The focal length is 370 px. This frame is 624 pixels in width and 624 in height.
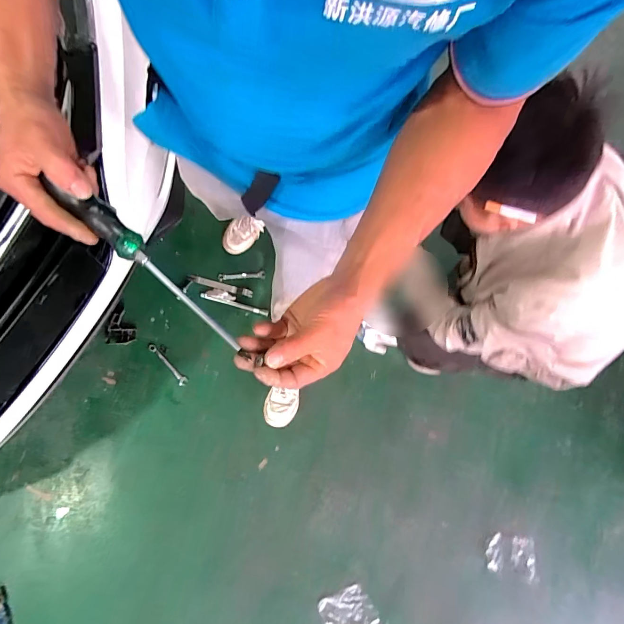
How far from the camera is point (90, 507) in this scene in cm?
109.1

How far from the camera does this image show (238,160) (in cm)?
49.4

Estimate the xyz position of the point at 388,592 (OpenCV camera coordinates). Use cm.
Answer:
(23.7, 89.9, 115.8)

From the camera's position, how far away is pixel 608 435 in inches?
55.74

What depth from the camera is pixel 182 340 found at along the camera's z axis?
4.199 feet

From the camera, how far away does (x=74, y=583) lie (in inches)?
40.24

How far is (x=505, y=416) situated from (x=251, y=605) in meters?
1.064

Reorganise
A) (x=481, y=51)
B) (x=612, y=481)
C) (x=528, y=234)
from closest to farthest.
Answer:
1. (x=481, y=51)
2. (x=528, y=234)
3. (x=612, y=481)

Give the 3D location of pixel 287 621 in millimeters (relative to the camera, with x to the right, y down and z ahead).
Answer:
(-84, 985, 1105)

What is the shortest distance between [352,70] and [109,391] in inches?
48.50

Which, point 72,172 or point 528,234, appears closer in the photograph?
point 72,172

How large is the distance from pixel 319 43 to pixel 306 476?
3.977 ft

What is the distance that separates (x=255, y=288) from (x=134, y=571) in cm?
102.7

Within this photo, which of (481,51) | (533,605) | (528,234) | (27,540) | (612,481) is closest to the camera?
(481,51)

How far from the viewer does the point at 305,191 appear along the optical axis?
51.7 cm

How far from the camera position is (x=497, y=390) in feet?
4.507

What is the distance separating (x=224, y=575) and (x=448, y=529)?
0.756m

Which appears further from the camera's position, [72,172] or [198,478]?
[198,478]

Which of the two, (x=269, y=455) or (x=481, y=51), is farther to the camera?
(x=269, y=455)

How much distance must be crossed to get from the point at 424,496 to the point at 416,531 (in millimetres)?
113

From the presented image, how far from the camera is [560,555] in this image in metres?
1.270

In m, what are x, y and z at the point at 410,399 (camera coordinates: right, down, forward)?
(0.333, 0.314, 1.333)

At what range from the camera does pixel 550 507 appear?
132.1cm
